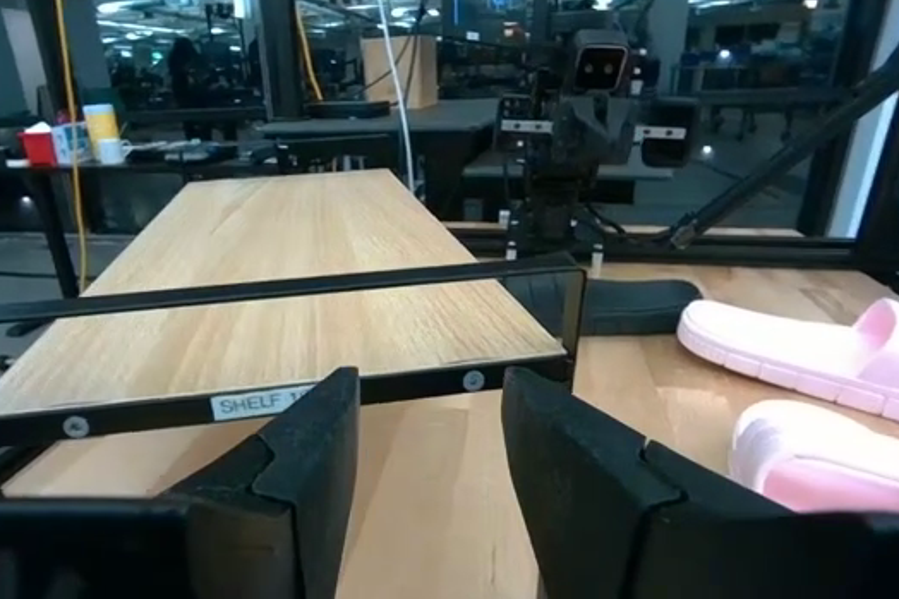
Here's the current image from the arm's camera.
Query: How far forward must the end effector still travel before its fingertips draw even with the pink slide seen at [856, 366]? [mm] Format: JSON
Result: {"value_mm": 267}
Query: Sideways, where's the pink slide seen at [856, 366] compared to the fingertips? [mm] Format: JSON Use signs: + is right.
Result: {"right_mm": 336}
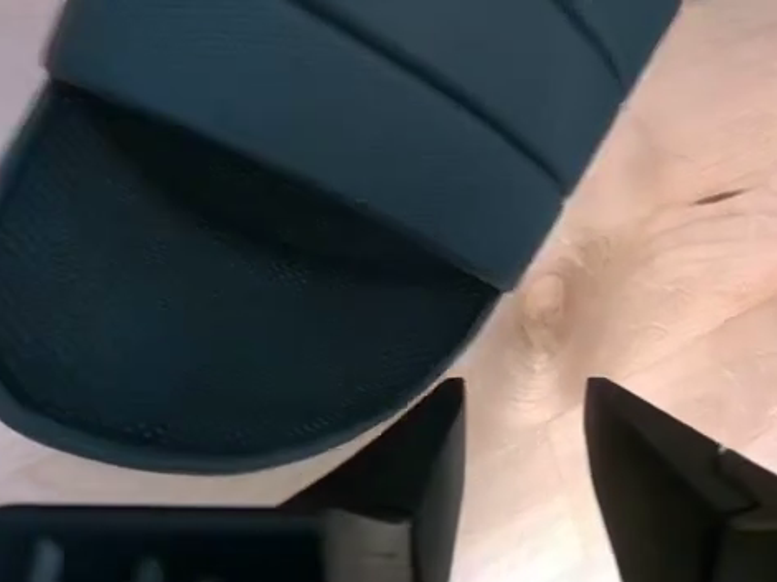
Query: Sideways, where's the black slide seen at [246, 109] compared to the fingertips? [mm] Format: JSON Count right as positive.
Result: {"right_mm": -44}
